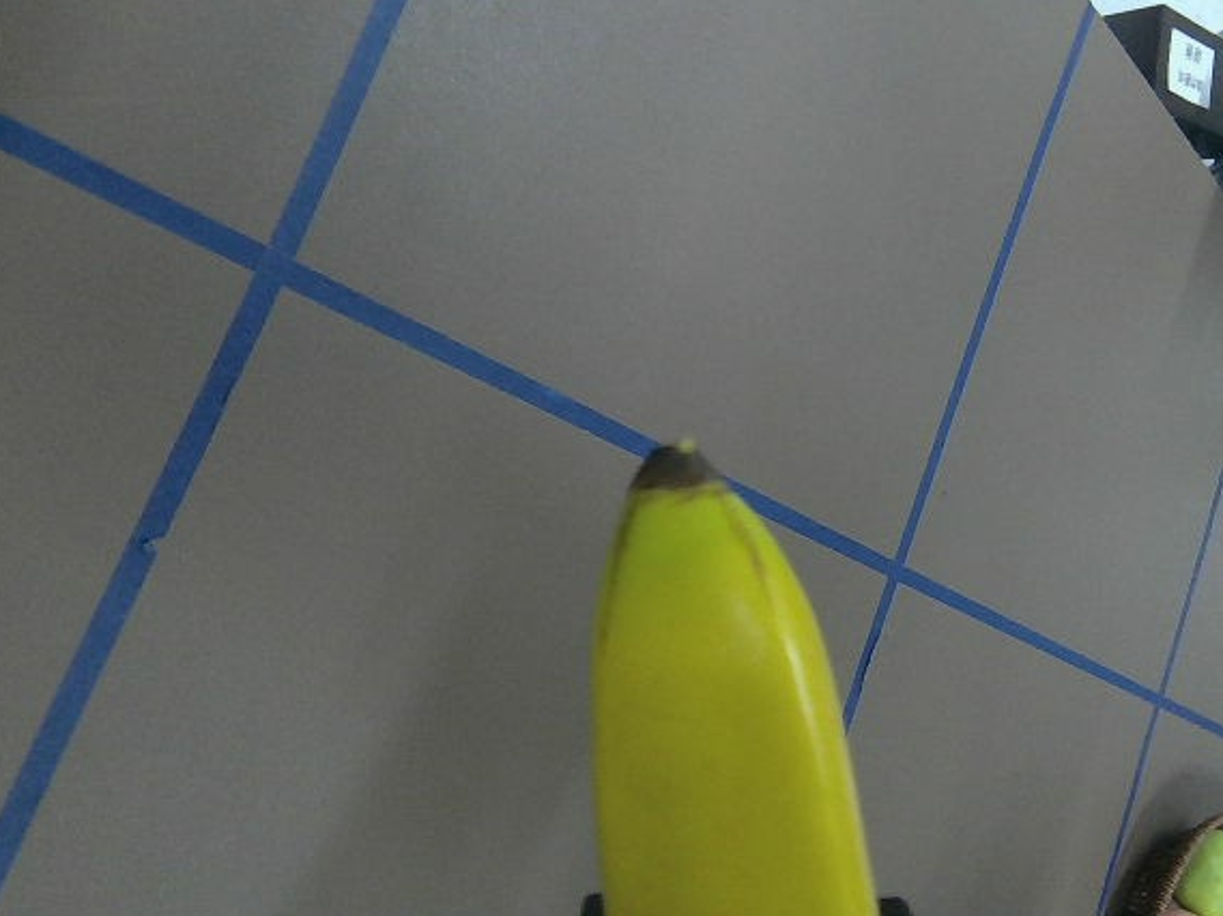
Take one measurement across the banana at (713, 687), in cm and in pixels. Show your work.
Real span ~ 3.3 cm
Opposite edges: (594, 697), (832, 678)
Span in the image = sqrt((832 - 594)**2 + (697 - 678)**2) = 239 px
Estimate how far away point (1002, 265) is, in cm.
62.7
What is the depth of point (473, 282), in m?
0.401
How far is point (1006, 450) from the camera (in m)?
0.654
